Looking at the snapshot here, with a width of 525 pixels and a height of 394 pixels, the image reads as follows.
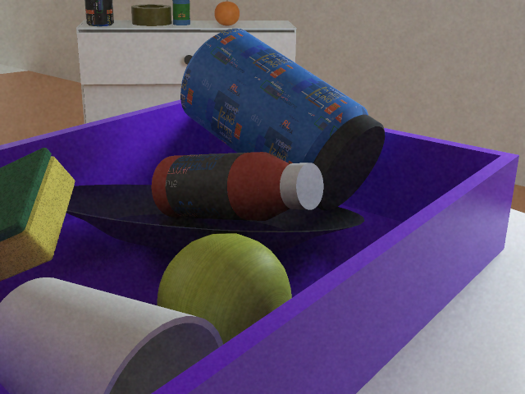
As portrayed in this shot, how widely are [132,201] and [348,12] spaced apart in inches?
113.56

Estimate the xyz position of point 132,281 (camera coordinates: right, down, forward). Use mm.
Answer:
(-87, 56, 458)

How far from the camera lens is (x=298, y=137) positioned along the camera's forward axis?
0.47m

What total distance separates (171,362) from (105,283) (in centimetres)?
14.8

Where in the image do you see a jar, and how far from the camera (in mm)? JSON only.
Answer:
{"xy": [280, 112], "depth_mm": 482}

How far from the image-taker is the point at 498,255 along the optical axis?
510 mm

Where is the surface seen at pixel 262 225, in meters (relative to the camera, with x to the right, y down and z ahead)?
(0.000, 0.021, 0.512)

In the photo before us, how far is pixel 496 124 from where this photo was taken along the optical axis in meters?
2.93

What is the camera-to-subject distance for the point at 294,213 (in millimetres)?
530

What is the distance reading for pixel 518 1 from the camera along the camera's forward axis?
2734 millimetres

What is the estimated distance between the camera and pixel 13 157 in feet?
1.62

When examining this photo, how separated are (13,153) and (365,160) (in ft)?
0.84

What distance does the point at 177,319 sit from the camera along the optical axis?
0.27m

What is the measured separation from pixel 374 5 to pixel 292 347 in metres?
3.04

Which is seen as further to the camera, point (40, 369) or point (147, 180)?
point (147, 180)

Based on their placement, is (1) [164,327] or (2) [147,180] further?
(2) [147,180]

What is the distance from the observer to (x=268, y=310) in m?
0.34

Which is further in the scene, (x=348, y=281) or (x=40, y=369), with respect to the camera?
(x=348, y=281)
